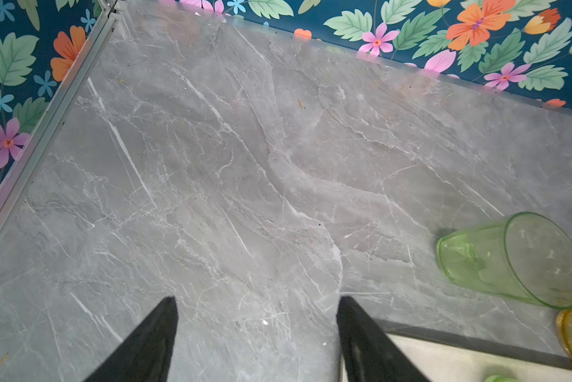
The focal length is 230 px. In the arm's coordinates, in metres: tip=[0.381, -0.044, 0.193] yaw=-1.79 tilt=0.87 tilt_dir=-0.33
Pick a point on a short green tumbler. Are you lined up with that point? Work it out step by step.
Short green tumbler: at (514, 257)
Going straight down, the gripper lands at: (237, 293)
Offset right in the picture ≈ 0.256 m
Offset up in the picture ≈ 0.028 m
Picture right, in the arm's axes = (cos(yaw), sin(yaw)) = (cos(-1.79), sin(-1.79)) = (-0.217, -0.976)
Picture up, in the arm's axes = (-sin(yaw), cos(yaw)) = (0.976, -0.217)
Move = offset right × picture right + offset up × picture up = 0.256 × (-0.217, -0.976) + 0.028 × (0.976, -0.217) = (-0.028, -0.256) m
New position = tip + move = (0.381, -0.044) + (-0.028, -0.256) = (0.353, -0.300) m
Length of the move = √((-0.028)² + (-0.256)²) = 0.258 m
Lined up (within 0.02 m)? 0.258 ≥ 0.02, so no
